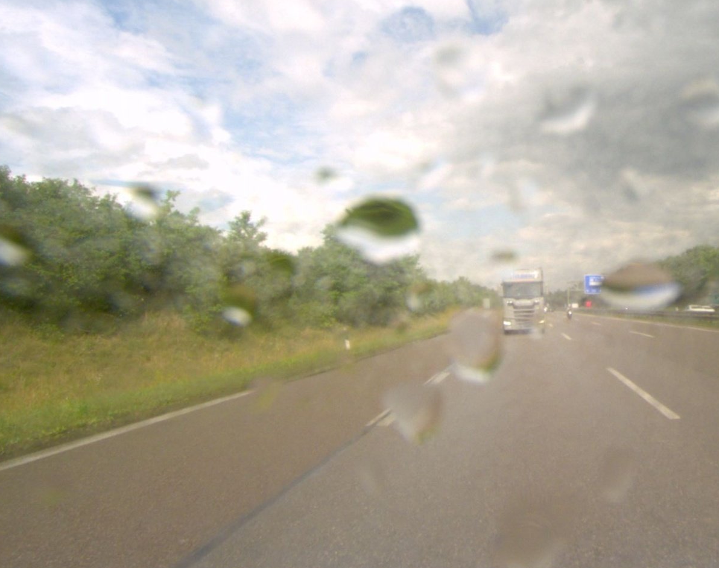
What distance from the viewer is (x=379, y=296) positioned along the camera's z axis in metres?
42.8

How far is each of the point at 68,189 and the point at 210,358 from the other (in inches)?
301

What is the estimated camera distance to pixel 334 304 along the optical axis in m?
39.1

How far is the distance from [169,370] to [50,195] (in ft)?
25.1

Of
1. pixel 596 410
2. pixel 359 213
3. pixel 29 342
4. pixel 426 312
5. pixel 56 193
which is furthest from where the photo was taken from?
pixel 426 312

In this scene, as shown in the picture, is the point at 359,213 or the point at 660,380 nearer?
the point at 660,380

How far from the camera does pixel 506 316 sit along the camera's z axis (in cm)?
3012

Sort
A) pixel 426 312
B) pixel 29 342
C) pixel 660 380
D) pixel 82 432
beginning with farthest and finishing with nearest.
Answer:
pixel 426 312
pixel 29 342
pixel 660 380
pixel 82 432

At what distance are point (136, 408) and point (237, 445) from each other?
12.9 ft

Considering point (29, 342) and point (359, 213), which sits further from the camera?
point (359, 213)

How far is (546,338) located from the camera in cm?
2570

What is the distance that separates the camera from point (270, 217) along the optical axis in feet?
126

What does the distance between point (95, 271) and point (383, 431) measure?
15528mm

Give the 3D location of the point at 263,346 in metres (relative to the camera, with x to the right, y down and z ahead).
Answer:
(-3.79, 2.86, 27.15)

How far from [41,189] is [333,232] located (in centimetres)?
2406

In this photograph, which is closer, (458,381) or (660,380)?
(660,380)

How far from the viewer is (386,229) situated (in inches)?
1851

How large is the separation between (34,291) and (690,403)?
1736 centimetres

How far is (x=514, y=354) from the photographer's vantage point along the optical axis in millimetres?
17871

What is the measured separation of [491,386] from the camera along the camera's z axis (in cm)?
1100

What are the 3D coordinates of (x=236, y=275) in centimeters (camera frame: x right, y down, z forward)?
(-564, -36, 3182)

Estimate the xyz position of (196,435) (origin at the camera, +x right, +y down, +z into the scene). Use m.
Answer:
(-2.10, 2.16, 8.74)

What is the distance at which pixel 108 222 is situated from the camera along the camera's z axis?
23.5 meters
